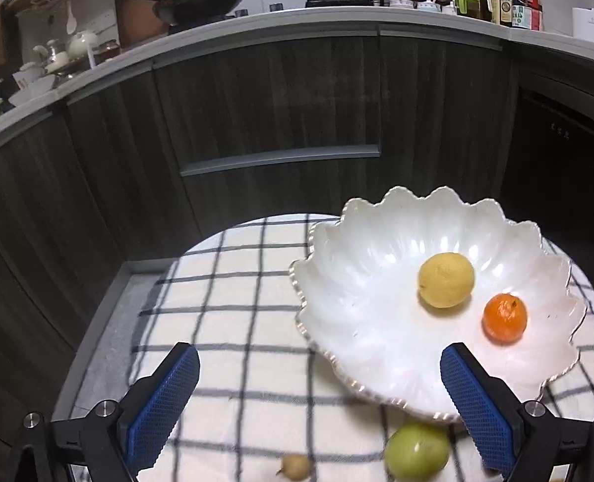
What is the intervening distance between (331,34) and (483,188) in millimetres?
653

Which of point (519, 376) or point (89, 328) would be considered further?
point (89, 328)

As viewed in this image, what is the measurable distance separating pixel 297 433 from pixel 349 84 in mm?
748

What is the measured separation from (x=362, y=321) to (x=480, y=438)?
22.9cm

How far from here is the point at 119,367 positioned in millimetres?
809

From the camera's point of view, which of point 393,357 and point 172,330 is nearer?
point 393,357

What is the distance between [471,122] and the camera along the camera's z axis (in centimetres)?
71.4

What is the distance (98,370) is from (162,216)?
1.877 feet

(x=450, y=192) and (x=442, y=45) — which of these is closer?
(x=450, y=192)

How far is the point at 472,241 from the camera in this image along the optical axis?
329 millimetres

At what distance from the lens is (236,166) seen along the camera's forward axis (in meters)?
0.846

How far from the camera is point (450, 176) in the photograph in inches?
32.53

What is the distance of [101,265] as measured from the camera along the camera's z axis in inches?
37.44

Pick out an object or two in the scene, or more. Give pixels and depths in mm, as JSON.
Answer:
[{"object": "yellow lemon", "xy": [446, 280], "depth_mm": 264}, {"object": "checked cloth", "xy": [234, 300], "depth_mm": 341}, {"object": "white scalloped bowl", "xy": [363, 320], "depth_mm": 290}, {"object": "orange mandarin", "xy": [504, 318], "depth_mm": 226}, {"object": "green fruit", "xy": [416, 452], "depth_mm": 154}]

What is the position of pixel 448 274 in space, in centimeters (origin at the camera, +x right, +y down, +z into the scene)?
(14.4, 3.0, 26.4)

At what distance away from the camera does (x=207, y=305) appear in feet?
1.109

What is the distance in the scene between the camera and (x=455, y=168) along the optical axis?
0.810m

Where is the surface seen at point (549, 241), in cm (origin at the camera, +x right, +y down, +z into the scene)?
(37.8, -0.5, 34.4)
